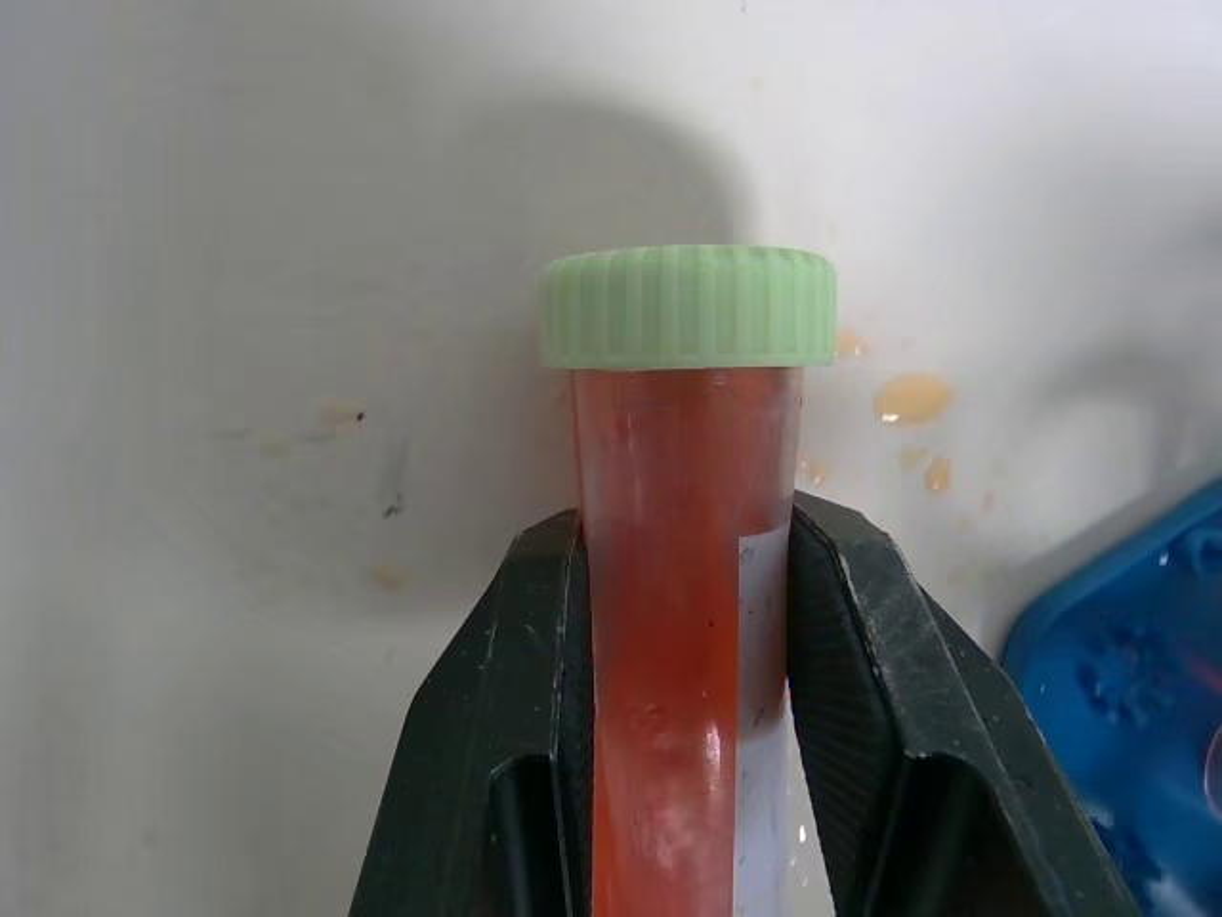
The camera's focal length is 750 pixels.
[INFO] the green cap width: 1.2 cm
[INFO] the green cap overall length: 3.2 cm
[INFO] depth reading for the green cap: 7.4 cm
